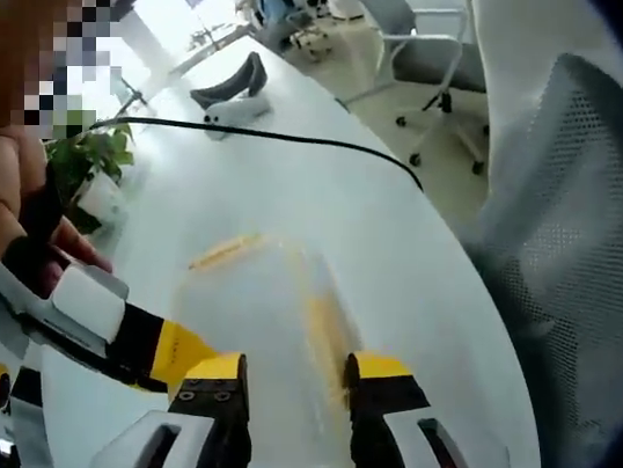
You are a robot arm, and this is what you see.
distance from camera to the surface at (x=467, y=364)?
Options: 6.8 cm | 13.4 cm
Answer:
13.4 cm
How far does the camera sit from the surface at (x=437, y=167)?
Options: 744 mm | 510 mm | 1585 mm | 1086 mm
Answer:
1086 mm
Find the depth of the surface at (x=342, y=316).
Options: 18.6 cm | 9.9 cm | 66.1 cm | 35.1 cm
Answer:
18.6 cm
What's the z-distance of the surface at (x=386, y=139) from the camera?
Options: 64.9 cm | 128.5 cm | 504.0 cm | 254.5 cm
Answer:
128.5 cm
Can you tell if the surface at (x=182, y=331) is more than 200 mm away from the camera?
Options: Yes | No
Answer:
No
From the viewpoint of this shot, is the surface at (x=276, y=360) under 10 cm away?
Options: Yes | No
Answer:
No
